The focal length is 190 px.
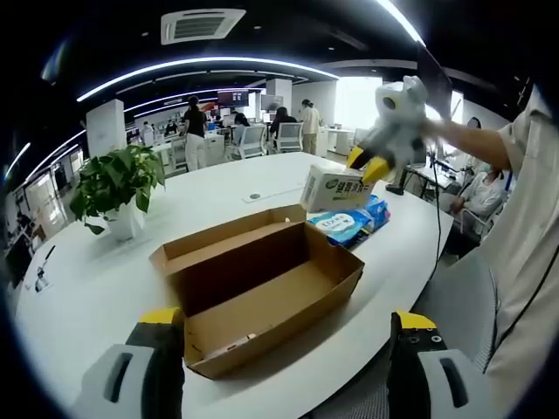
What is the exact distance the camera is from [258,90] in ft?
16.478

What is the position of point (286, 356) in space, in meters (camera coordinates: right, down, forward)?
(-0.003, 0.195, 0.230)

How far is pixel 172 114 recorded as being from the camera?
4.481 metres

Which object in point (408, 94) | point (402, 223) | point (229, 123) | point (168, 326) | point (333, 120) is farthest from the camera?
point (333, 120)

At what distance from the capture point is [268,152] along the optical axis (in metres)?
3.146

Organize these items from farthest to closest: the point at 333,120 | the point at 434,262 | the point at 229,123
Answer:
1. the point at 333,120
2. the point at 229,123
3. the point at 434,262

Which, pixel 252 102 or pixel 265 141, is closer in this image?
pixel 265 141

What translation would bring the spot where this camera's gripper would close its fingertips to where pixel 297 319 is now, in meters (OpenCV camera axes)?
(0.015, 0.069, 0.093)

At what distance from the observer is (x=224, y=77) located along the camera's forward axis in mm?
4063

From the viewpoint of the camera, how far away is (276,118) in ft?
9.444

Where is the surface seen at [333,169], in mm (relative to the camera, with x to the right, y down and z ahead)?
(58, -75, 225)

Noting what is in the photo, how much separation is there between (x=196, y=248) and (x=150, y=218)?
33.3 cm

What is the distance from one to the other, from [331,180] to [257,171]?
766 mm

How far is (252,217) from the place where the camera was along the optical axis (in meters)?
0.476

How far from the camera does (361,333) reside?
258 millimetres

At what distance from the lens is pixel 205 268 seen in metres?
0.278

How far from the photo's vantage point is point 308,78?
4.511 metres

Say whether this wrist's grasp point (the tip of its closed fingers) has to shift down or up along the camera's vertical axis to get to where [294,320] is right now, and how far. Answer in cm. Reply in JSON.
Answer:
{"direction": "down", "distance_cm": 6.9}

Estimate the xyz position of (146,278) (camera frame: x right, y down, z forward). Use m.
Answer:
(-0.334, 0.121, 0.327)

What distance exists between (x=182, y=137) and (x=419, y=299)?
311.8 centimetres

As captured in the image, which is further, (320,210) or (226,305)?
(226,305)

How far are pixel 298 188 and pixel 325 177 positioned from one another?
538mm

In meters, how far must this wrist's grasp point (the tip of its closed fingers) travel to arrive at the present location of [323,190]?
0.149

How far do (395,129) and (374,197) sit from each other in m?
0.347

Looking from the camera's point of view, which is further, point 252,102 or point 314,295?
point 252,102

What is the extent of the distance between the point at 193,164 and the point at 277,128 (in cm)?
156.4

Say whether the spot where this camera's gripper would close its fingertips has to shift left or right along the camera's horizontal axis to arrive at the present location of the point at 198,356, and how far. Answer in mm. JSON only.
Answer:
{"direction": "left", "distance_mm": 127}
